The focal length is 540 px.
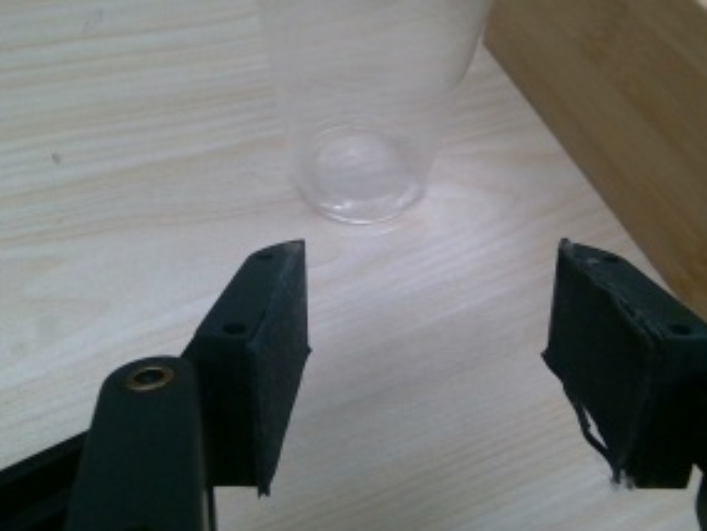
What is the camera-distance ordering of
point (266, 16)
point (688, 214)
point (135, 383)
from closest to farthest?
1. point (135, 383)
2. point (266, 16)
3. point (688, 214)

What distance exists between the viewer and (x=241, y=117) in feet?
0.697

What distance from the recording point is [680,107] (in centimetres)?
15.1

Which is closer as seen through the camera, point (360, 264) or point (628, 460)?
point (628, 460)

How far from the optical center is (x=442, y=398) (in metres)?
0.155

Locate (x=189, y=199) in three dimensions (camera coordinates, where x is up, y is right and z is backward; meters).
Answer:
(0.023, -0.057, -0.191)

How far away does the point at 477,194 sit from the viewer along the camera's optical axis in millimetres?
195

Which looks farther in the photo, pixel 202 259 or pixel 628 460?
pixel 202 259

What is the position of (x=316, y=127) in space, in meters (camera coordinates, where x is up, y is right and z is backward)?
(0.038, -0.010, -0.149)

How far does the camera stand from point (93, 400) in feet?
0.501

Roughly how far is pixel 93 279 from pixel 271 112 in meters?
0.091

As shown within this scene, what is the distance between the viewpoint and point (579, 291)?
0.297 feet

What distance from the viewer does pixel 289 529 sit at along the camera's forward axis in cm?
13.6

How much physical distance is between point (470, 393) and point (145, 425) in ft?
0.364

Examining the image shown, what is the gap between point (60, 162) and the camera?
19.8 cm

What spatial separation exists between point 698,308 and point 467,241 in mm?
77

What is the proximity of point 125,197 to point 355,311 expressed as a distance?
0.297ft

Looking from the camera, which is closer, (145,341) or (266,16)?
(266,16)

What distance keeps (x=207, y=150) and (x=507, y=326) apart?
125 mm

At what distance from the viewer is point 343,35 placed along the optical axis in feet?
0.383

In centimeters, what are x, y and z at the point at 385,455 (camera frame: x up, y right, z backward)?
(-5.1, 0.9, -14.6)

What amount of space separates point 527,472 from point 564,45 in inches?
5.82

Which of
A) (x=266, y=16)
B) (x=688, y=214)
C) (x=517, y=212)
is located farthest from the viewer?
(x=517, y=212)
